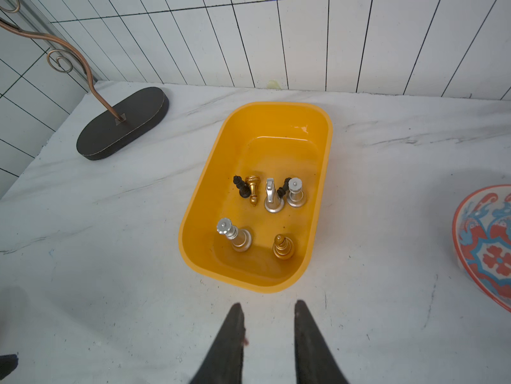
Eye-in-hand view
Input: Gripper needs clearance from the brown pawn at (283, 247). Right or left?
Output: left
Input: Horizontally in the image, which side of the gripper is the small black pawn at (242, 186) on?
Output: left
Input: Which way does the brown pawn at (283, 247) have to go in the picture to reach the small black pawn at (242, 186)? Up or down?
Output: up
